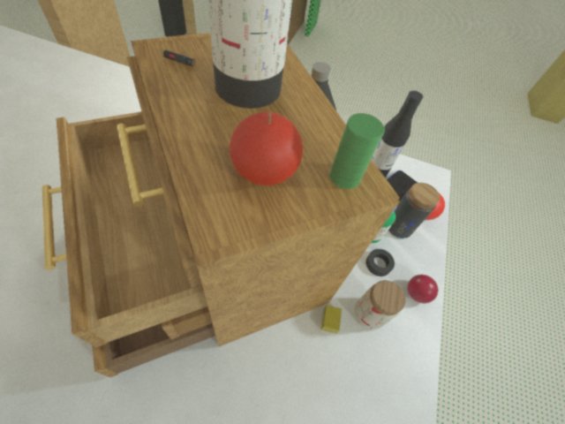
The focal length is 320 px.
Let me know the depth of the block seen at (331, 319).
0.586 meters
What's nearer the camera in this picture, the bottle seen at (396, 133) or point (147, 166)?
point (147, 166)
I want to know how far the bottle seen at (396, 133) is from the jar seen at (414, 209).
0.177 meters
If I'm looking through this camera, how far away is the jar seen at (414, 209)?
0.638 meters
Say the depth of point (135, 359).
0.493 meters
